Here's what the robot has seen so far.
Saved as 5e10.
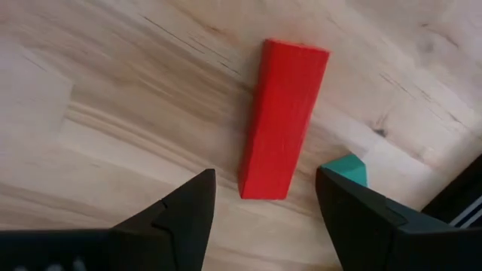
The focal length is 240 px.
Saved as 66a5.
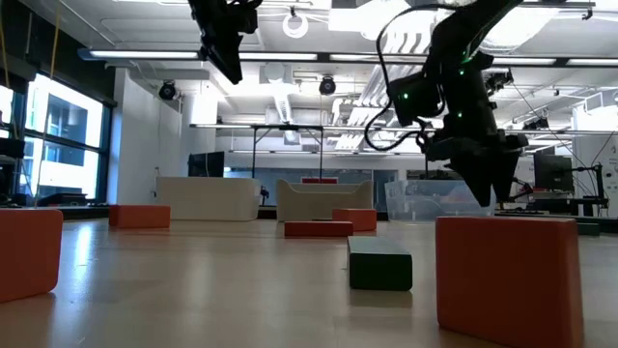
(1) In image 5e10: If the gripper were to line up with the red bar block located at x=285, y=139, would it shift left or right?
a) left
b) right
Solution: b
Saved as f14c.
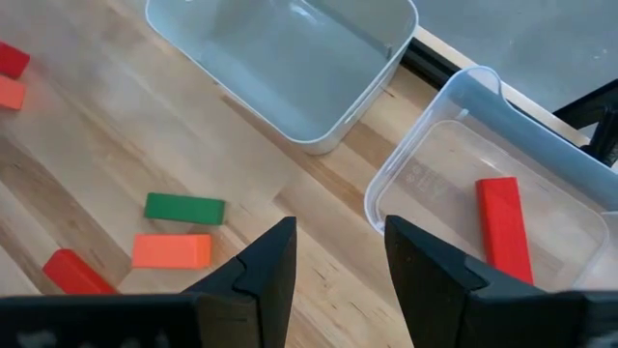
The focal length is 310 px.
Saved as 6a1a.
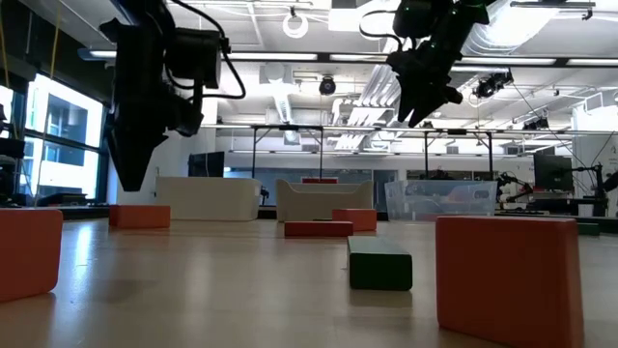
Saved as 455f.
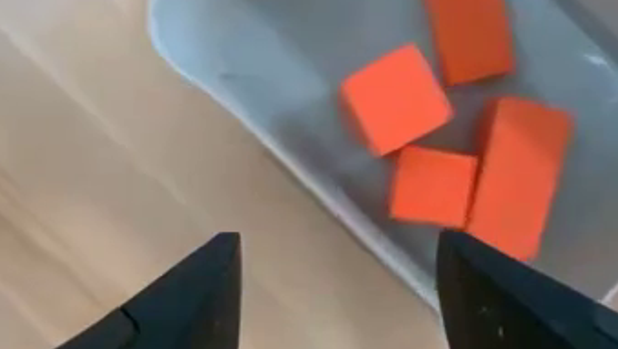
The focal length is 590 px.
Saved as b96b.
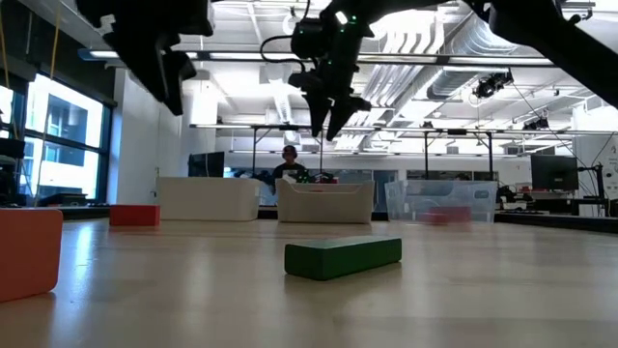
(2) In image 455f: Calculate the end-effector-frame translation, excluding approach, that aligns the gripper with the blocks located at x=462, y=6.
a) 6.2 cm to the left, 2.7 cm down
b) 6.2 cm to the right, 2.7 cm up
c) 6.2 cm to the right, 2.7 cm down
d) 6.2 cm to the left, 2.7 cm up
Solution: b
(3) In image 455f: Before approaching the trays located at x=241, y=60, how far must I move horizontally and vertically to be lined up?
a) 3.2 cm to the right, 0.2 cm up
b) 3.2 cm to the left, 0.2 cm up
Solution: b
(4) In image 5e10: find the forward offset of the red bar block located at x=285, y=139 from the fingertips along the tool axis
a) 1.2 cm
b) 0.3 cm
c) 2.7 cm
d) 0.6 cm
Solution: c
